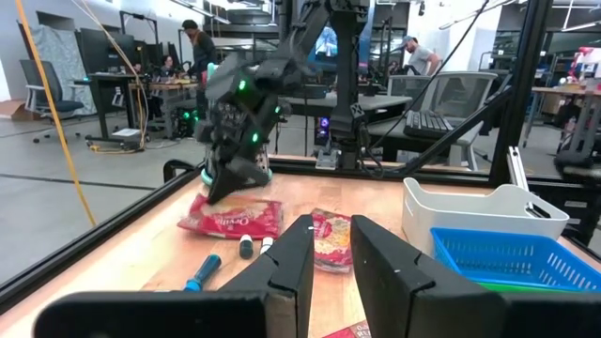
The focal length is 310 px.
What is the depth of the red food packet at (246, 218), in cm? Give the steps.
True size ≈ 15.4 cm
Opposite edges: (189, 212), (281, 222)
Apparent size = √((281 − 189)² + (222 − 212)²) = 93 px
Distance = focal length × true size ÷ apparent size = 310 × 15.4 ÷ 93 = 51.3 cm
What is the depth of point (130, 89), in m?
4.084
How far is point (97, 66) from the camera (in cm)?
366.5
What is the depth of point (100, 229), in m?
0.451
